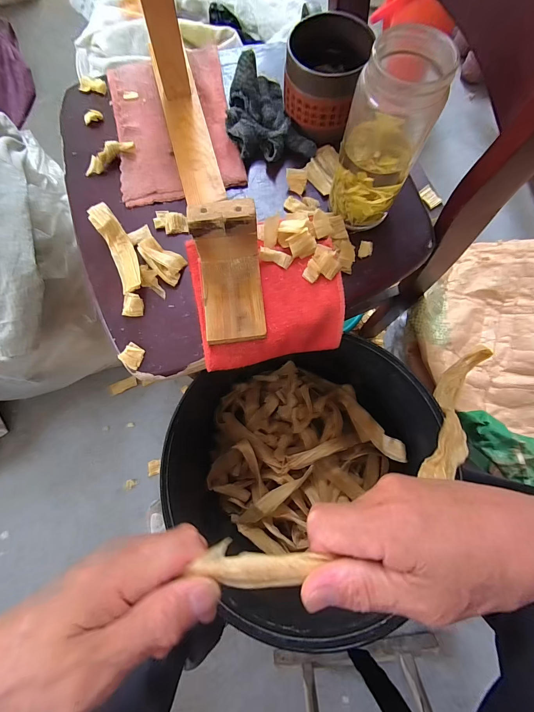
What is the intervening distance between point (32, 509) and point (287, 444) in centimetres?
60.8

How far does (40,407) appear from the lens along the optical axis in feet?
2.434

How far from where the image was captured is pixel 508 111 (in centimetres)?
25.0

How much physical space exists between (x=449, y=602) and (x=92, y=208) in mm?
440

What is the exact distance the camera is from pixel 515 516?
0.165m

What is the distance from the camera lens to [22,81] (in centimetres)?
100.6

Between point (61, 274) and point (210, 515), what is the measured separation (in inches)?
18.24

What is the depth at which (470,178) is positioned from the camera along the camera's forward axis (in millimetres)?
289

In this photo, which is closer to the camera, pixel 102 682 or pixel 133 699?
pixel 102 682

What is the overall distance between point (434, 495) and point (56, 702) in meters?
0.200

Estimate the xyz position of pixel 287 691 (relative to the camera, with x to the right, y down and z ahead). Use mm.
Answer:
(37, 625, 579)

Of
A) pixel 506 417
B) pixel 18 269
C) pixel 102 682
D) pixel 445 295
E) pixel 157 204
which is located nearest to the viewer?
pixel 102 682

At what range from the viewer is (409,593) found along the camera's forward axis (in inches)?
6.08

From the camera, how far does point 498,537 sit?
156mm

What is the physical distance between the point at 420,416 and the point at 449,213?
0.231 m

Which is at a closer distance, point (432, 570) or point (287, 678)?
point (432, 570)

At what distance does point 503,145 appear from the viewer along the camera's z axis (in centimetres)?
25.2

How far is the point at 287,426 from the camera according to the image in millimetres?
511

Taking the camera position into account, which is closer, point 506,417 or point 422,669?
point 506,417

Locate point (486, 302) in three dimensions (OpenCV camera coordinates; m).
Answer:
(0.391, -0.096, 0.556)

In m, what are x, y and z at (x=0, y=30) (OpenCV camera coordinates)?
(-0.883, -1.080, 1.032)

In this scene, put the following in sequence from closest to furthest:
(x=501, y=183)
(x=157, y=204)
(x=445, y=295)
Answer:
(x=501, y=183) → (x=157, y=204) → (x=445, y=295)

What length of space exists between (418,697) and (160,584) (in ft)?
2.221
